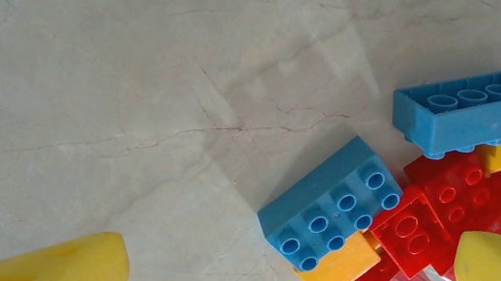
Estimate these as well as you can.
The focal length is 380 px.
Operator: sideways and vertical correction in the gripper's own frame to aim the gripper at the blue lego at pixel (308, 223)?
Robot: Right 0.8 cm, down 4.7 cm.
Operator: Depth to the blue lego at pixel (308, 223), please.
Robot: Approximately 16.8 cm.
